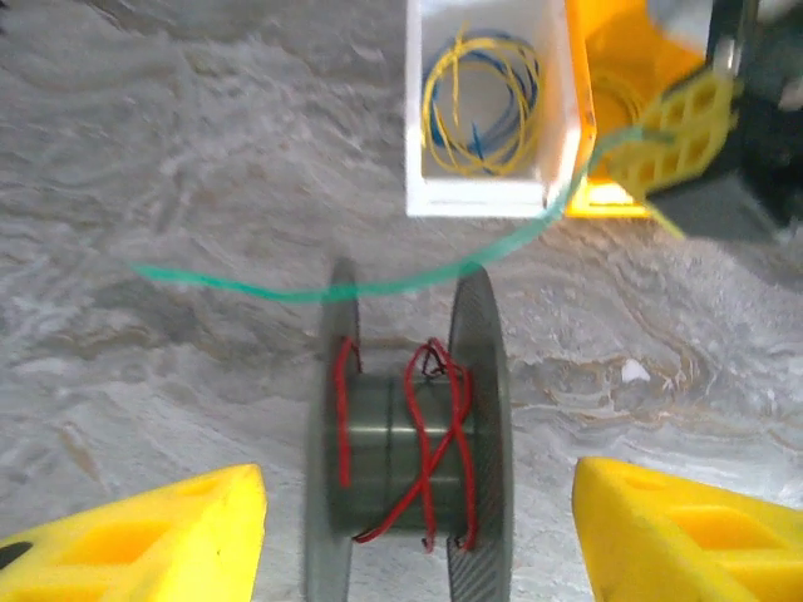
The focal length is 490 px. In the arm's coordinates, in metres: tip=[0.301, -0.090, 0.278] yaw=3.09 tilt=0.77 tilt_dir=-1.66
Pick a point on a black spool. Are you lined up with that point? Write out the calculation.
Black spool: at (402, 439)
Spot straight below the gripper: (404, 476)
Gap right in the image ~ -0.002 m
Gap up in the image ~ 0.014 m
Image right, in the arm's axes = (cos(yaw), sin(yaw)) = (cos(3.09), sin(3.09)) = (-0.999, 0.052)
Image up, in the arm's axes = (-sin(yaw), cos(yaw)) = (-0.052, -0.999)
Move = gap right * image right + gap up * image up = -0.002 * (-0.999, 0.052) + 0.014 * (-0.052, -0.999) = (0.001, -0.014) m
New position = tip + move = (0.301, -0.090) + (0.001, -0.014) = (0.302, -0.104) m
Distance to move = sqrt(0.001**2 + (-0.014)**2) = 0.014 m
Lined up (within 0.02 m)? 0.014 < 0.02, so yes
